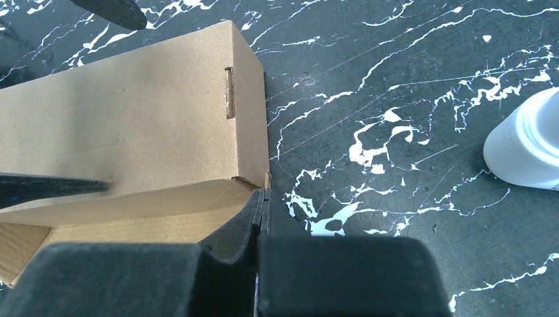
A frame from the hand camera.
**Question:** What distance separates the white pipe at 527,139 from the camera in millimetres? Leave out the unit.
**Answer:** 109

**Question:** What distance separates pixel 507,28 from the camera in millimetres? Leave out the unit.
**Answer:** 169

**Question:** What distance separates pixel 74,236 from the camera in millimetres? Leave out the unit.
**Answer:** 211

**Question:** What distance separates pixel 445,59 from the camera in millimetres? Leave out the unit.
**Answer:** 174

**Question:** What distance separates pixel 41,226 from the camera in millimetres? Leave out the unit.
**Answer:** 214

